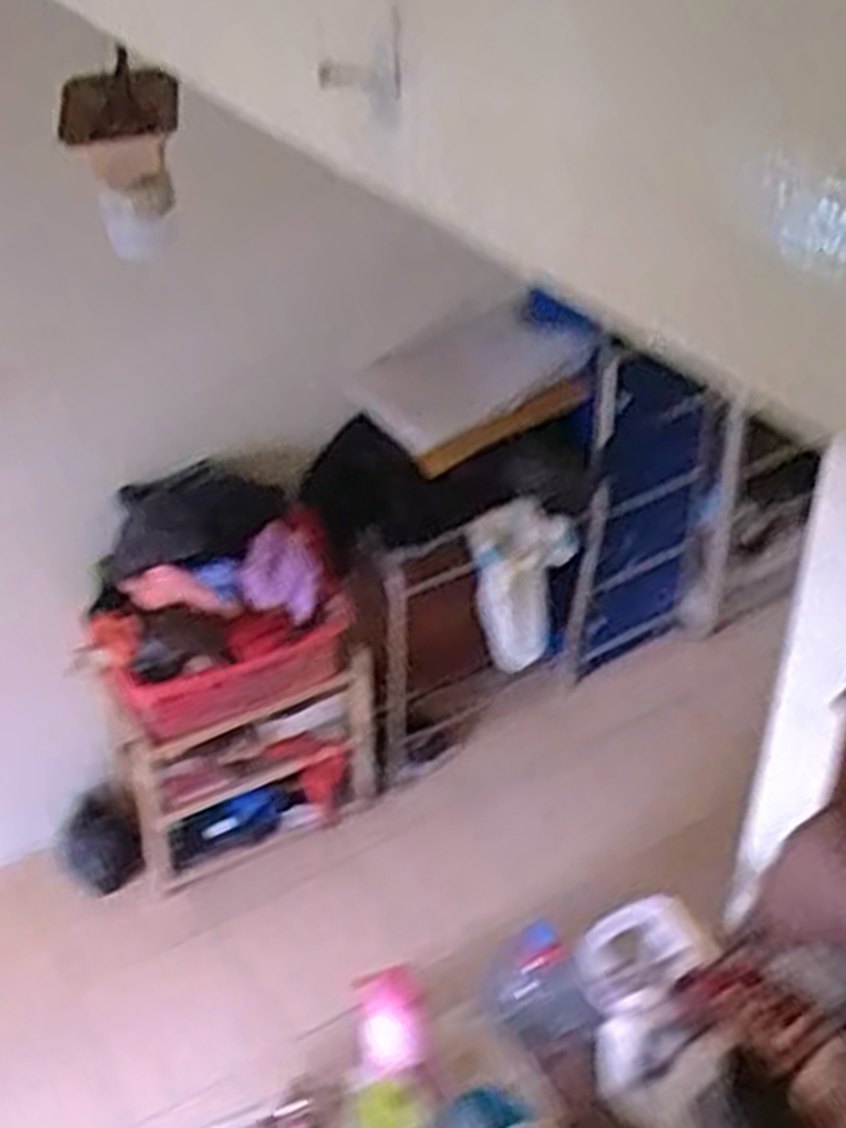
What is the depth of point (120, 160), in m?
0.94
